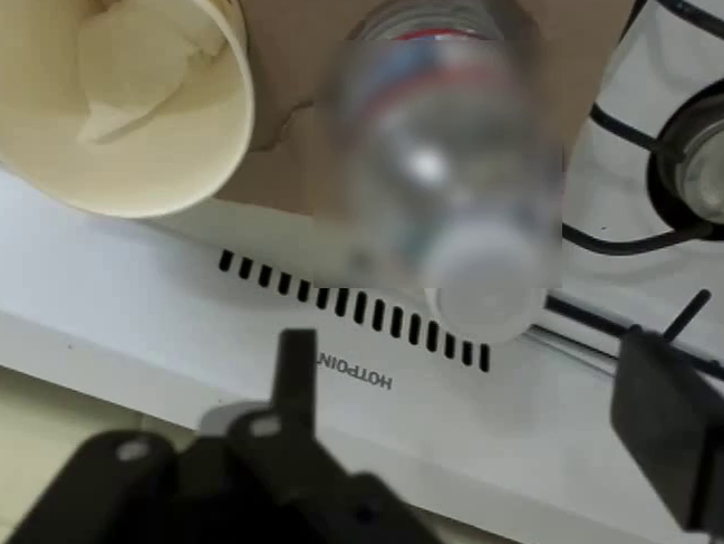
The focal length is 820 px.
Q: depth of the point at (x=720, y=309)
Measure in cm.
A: About 50.1 centimetres.
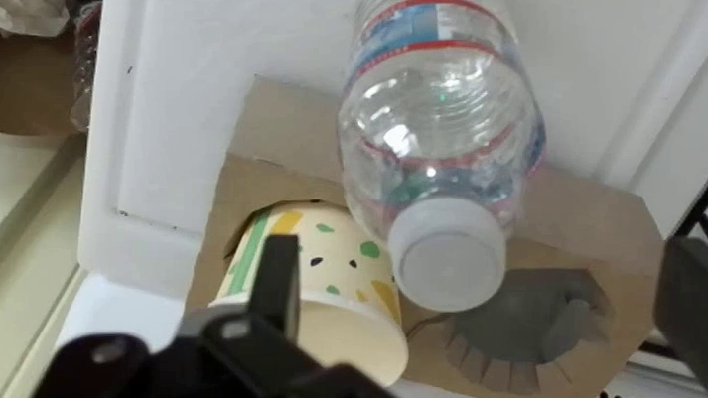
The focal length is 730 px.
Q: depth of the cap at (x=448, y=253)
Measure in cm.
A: About 17.2 centimetres.
